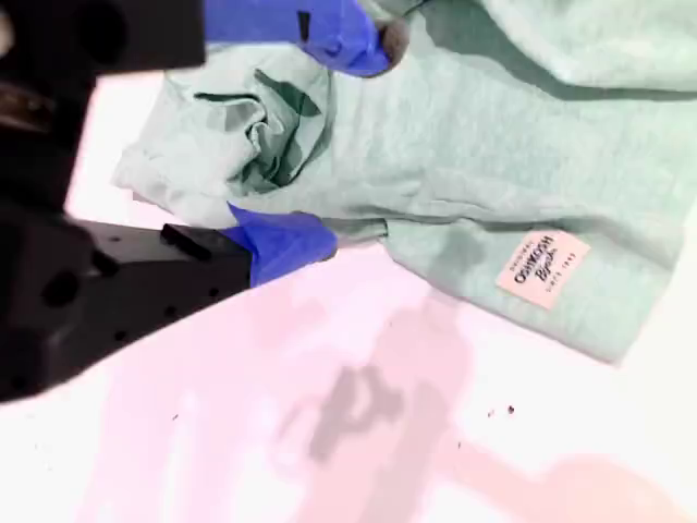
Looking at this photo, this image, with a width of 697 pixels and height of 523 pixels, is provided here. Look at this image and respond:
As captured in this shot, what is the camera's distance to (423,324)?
16.5cm

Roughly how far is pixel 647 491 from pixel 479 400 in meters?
0.049

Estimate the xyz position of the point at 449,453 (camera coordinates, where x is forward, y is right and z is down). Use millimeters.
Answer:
(158, 26, 74)

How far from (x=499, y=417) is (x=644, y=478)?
4.0 centimetres

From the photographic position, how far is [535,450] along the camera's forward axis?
144 mm

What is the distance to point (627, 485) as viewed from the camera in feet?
0.423

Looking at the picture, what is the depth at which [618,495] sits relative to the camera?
0.130 metres

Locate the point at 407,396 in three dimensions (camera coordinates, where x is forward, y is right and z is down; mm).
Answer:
(168, 13, 57)

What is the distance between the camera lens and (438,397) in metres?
0.162

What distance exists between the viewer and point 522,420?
146 mm

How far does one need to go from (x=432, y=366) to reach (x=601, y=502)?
2.40 inches

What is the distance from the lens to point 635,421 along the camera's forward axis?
0.130m

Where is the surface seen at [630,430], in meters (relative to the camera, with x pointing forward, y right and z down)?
(0.131, 0.070, 0.054)

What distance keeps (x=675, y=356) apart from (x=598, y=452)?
3.7cm

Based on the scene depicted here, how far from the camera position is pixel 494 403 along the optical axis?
151mm

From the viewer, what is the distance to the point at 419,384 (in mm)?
166
